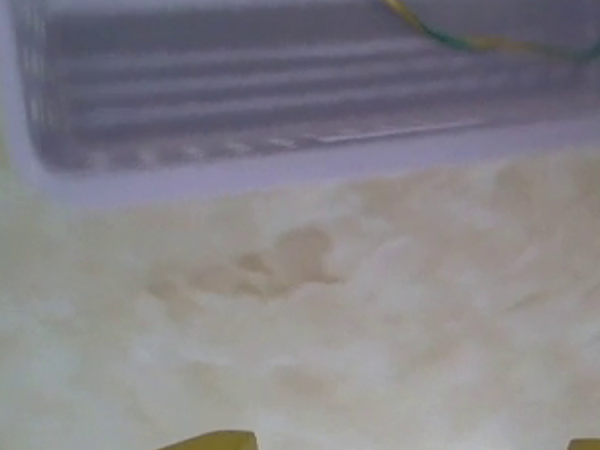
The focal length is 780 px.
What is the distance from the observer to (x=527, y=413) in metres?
0.358

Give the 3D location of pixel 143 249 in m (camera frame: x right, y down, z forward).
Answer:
(-0.060, 0.009, 0.316)

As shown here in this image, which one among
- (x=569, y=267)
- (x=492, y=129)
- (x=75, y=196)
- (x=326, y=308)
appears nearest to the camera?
(x=75, y=196)

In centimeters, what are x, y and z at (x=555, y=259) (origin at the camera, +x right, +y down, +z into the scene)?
(12.0, 1.6, 35.5)

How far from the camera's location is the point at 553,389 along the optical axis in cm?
36.0

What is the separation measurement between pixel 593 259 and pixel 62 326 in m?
0.235

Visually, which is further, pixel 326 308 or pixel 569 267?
pixel 569 267

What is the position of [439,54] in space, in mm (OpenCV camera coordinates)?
(61, -74, 331)

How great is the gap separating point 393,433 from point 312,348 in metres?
0.055

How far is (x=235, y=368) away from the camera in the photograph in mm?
328

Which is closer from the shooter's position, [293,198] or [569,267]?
[293,198]

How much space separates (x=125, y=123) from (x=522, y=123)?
0.494 feet

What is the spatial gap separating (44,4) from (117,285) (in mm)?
108

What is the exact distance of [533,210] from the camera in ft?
1.149

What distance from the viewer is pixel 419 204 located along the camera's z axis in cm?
33.8

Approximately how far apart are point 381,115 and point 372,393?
12.1 cm

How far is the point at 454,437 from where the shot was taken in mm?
351

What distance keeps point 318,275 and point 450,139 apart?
0.103 m

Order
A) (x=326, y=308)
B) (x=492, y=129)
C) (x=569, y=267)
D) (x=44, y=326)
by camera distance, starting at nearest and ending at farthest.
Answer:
1. (x=492, y=129)
2. (x=44, y=326)
3. (x=326, y=308)
4. (x=569, y=267)

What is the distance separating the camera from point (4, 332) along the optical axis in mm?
308

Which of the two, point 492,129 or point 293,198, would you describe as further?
point 293,198

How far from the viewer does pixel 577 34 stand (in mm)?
344

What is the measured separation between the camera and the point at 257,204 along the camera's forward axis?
12.74 inches
